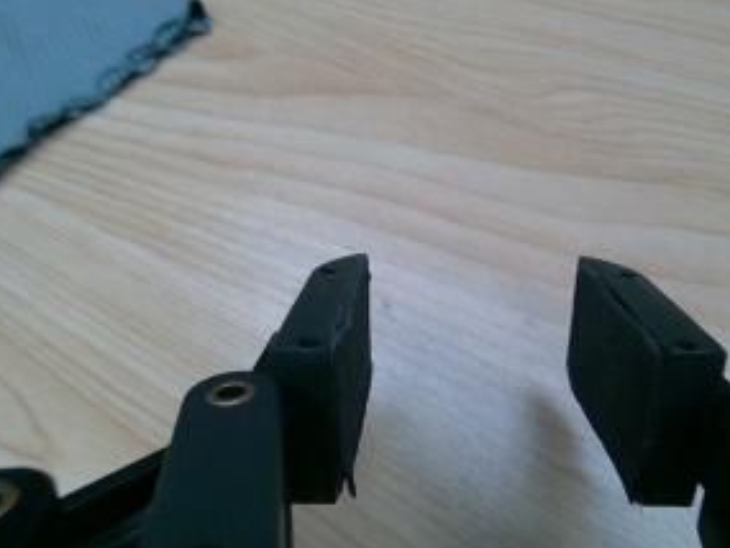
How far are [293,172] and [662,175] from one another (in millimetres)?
103

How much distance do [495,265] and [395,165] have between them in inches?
1.71

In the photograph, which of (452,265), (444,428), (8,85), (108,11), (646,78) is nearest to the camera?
(444,428)

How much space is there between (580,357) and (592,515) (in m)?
0.03

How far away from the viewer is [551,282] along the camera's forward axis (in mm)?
130

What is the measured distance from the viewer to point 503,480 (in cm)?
10.5

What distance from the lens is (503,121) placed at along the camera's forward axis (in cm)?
16.5

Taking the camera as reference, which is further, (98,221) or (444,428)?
(98,221)

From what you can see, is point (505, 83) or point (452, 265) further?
point (505, 83)

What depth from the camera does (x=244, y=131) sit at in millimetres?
172

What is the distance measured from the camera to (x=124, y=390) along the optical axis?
0.12m

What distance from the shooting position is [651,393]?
6.7cm

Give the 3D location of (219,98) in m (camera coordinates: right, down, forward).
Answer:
(-0.045, -0.055, 0.182)

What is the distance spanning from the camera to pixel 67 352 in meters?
0.13

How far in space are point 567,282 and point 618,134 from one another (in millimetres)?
58

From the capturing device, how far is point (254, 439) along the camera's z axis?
0.204 feet

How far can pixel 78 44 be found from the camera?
20.5 cm

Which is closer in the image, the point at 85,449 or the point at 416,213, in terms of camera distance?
the point at 85,449

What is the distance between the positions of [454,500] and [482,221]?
70 millimetres

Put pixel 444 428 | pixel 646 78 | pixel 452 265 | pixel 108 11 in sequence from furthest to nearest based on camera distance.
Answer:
1. pixel 108 11
2. pixel 646 78
3. pixel 452 265
4. pixel 444 428

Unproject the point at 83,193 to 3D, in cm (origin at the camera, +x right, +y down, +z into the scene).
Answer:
(-7.6, -2.2, 16.2)

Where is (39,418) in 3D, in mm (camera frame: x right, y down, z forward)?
(-67, 30, 124)
